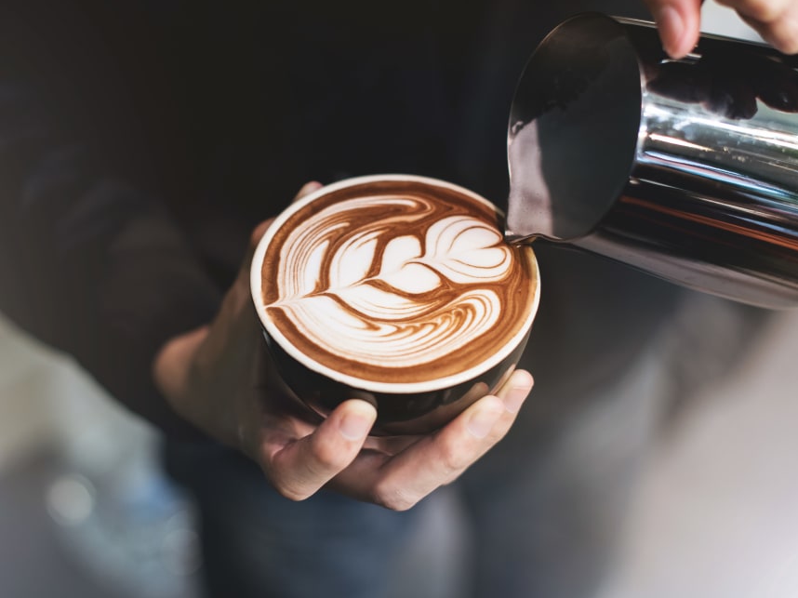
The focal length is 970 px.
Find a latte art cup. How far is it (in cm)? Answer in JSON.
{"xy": [393, 299], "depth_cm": 34.7}
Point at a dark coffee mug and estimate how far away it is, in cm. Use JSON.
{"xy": [388, 395], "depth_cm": 30.7}
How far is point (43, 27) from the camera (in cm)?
48.1
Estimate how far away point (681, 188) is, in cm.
30.2
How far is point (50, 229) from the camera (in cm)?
47.7
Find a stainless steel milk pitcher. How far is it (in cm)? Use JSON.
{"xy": [698, 161], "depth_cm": 30.1}
